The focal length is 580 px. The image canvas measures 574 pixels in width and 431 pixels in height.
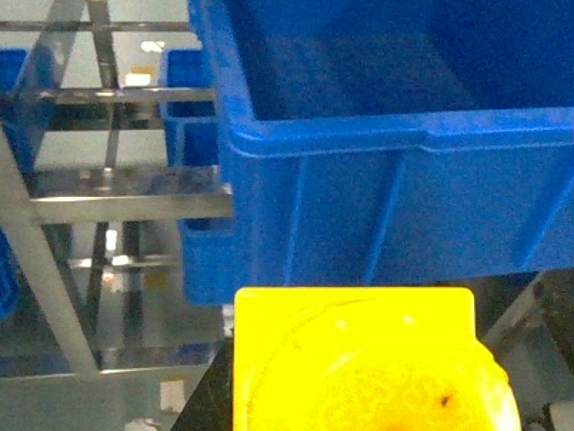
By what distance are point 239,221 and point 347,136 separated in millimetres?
102

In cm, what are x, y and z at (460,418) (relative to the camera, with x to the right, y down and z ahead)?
(1.9, 2.2, 6.2)

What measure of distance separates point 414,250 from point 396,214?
0.160 ft

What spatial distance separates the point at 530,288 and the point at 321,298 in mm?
844

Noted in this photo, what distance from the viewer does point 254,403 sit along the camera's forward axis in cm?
6.7

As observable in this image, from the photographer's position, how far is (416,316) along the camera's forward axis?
0.070 meters

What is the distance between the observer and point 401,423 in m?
0.062

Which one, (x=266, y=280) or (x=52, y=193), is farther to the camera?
(x=52, y=193)

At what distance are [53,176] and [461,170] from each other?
387mm

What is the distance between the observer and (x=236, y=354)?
0.075m

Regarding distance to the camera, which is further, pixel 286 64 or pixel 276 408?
pixel 286 64

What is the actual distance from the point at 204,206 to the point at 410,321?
20.02 inches

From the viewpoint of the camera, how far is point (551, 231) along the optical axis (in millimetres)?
461

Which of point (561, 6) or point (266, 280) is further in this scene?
point (561, 6)

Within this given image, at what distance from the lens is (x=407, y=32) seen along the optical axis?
0.830 meters

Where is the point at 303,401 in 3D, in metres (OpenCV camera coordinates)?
(0.002, 0.021, 0.063)

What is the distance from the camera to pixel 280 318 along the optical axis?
76mm

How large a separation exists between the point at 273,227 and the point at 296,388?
329 millimetres

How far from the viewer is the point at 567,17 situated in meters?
0.541

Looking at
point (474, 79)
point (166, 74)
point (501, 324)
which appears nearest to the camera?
point (474, 79)

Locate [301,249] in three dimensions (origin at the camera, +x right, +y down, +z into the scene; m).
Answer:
(0.011, 0.024, 0.414)

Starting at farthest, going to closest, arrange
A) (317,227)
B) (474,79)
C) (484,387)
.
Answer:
1. (474,79)
2. (317,227)
3. (484,387)

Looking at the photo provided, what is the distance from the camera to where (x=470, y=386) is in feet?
0.209
